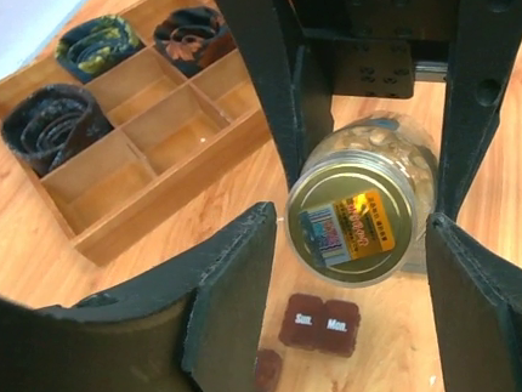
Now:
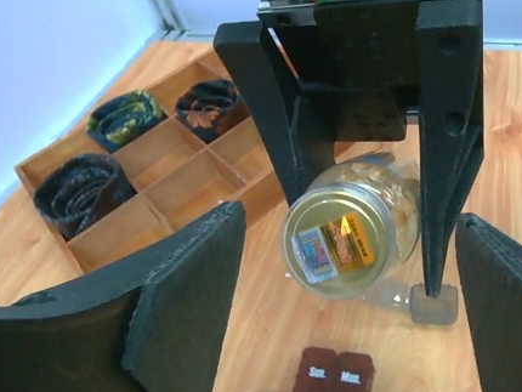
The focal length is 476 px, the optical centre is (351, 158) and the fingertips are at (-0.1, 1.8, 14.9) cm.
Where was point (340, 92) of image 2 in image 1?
[348, 42]
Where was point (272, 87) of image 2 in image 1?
[275, 35]
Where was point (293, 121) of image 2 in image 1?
[295, 76]
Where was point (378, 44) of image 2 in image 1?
out of view
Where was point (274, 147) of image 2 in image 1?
[272, 105]
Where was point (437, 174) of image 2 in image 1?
[461, 147]
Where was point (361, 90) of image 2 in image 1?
[373, 41]
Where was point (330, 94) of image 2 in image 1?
[336, 42]
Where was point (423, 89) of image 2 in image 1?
[457, 50]
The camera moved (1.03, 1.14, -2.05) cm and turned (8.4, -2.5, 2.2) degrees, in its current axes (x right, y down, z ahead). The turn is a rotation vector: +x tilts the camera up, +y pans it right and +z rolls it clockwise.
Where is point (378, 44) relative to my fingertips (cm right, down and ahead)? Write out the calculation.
Match in image 1: out of view, so can't triangulate
Depth ≈ 18.6 cm
Right of the camera = (x − centre x) × depth ÷ focal length = (378 − 351) × 18.6 ÷ 476 = 1.1 cm
Down from the camera = (y − centre y) × depth ÷ focal length = (44 − 158) × 18.6 ÷ 476 = -4.5 cm
Offset = (right, down, depth) − fingertips = (1.1, -4.5, 18.6) − (-0.1, 1.8, 14.9) = (1.2, -6.3, 3.7) cm
Between the fingers? no
